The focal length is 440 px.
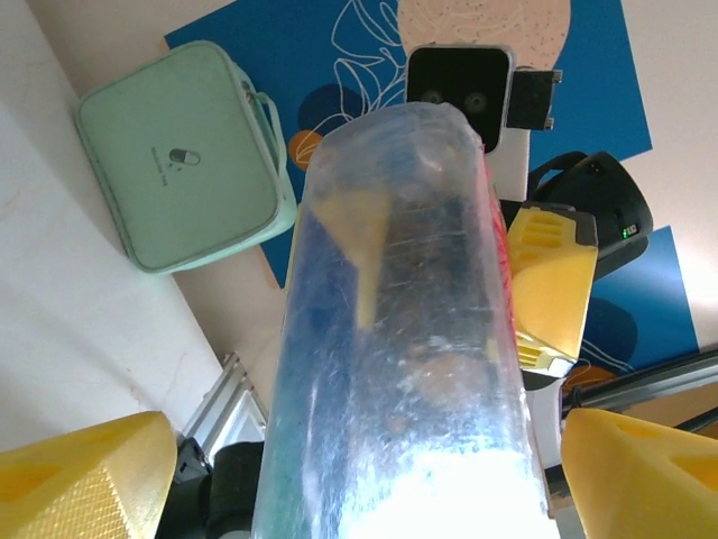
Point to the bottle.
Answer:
(404, 338)

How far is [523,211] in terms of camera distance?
6.26 inches

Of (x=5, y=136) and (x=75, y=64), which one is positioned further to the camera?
(x=75, y=64)

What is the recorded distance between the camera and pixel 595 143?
64.7cm

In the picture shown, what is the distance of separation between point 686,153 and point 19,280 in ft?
2.818

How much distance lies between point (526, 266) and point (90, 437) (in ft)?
0.350

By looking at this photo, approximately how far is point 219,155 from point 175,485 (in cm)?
38.5

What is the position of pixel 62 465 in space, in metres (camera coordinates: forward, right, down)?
(0.070, -0.048, 0.032)

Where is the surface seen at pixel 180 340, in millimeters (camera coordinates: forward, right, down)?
(631, -258, 103)

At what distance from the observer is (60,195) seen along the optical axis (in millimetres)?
508

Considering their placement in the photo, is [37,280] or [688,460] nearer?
[688,460]

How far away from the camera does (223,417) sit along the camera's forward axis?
0.671 metres

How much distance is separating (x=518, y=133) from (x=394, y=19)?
0.525 metres

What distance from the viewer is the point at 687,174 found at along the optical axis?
25.66 inches

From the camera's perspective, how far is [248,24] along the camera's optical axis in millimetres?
627

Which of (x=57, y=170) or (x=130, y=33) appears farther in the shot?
(x=130, y=33)

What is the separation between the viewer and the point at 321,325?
88mm

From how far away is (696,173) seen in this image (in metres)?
0.651
